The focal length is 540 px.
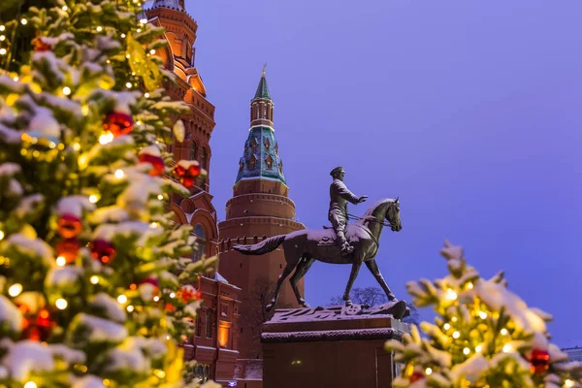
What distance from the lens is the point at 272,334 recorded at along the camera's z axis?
1180 centimetres

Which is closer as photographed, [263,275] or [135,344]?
[135,344]

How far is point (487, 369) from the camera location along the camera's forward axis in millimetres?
4512

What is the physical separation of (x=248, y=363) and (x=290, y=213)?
61.9ft

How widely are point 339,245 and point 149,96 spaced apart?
24.3 ft

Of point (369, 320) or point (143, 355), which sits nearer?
point (143, 355)

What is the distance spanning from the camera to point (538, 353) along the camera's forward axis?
4574mm

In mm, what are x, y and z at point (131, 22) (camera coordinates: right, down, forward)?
(-1682, -1805, 5684)

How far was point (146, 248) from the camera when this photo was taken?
13.2 ft

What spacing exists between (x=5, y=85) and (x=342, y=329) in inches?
352

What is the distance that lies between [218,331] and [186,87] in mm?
17214

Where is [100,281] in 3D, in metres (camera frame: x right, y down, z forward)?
(-1.30, 0.60, 3.68)

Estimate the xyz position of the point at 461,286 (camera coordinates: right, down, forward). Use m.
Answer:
(1.65, 0.90, 5.23)

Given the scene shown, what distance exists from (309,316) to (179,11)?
35337 mm

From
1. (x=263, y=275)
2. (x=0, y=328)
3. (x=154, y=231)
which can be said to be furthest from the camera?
(x=263, y=275)

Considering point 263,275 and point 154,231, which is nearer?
point 154,231

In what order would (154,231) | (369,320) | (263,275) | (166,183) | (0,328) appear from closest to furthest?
(0,328), (154,231), (166,183), (369,320), (263,275)

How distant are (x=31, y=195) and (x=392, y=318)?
8.90 metres

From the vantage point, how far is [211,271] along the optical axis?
5805 mm

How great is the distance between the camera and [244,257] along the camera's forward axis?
5731 centimetres

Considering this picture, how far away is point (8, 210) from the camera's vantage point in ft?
12.0

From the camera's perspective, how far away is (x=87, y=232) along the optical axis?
3.77 m

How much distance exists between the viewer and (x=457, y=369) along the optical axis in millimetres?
4594
